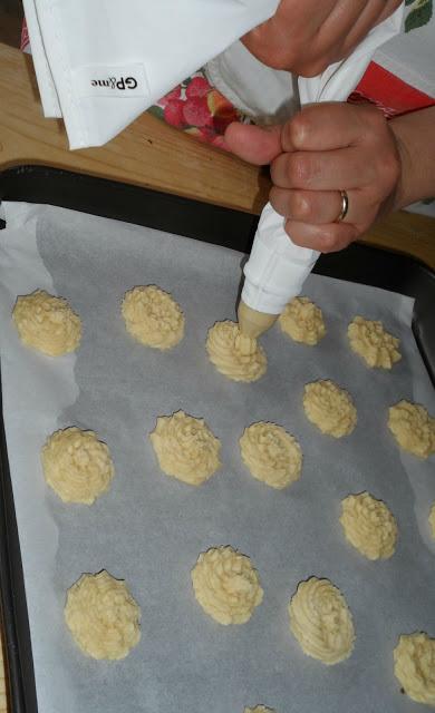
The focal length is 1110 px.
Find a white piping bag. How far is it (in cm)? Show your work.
Position in the image: (271, 236)
Edges: (247, 334), (400, 7)
Apparent size = sqrt((400 - 247)^2 + (334 - 7)^2) = 361 px
Physical size ≈ 21.7 cm
Distance = focal length * physical size / apparent size = 1110 * 21.7 / 361 = 66.7 cm
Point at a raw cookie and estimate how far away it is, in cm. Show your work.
Position in the image: (103, 616)
Edges: (86, 574), (121, 657)
Apparent size = sqrt((121 - 86)^2 + (657 - 574)^2) = 90 px
Physical size ≈ 5.3 cm
Distance = focal length * physical size / apparent size = 1110 * 5.3 / 90 = 65.4 cm
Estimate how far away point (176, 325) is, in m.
0.784
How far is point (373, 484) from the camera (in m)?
0.807
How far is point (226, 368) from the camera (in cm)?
78.7
